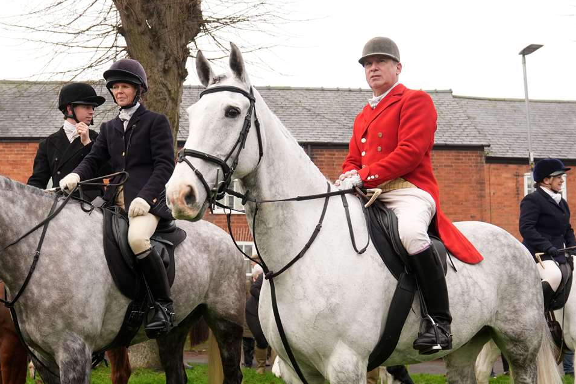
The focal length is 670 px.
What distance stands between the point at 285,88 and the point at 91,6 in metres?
19.4

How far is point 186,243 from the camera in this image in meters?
6.28

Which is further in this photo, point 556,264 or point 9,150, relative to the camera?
point 9,150

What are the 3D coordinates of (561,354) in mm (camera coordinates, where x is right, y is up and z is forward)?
(3418, -2022, 8237)

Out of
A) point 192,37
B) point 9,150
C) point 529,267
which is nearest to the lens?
point 529,267

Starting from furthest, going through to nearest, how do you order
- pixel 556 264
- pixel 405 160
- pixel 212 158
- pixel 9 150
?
1. pixel 9 150
2. pixel 556 264
3. pixel 405 160
4. pixel 212 158

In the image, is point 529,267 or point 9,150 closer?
point 529,267

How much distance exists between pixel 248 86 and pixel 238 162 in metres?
0.50

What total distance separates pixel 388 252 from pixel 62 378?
2471 mm

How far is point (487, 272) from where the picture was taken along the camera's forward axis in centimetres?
520

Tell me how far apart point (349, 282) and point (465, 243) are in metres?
1.32

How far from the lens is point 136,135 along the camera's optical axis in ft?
19.5

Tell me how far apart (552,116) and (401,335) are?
29.4 metres

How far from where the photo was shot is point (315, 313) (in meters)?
4.12

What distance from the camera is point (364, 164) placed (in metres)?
5.00

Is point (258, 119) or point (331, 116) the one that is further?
point (331, 116)

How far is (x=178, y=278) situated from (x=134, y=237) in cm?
97

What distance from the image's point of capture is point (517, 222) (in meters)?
26.4

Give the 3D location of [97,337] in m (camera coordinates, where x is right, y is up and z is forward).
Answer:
(-1.46, -1.12, 5.10)

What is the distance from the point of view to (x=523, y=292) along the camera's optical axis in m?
5.49

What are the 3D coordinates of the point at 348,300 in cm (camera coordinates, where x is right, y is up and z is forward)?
(38, -68, 416)

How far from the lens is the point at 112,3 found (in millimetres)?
11953

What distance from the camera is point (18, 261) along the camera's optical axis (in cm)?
480
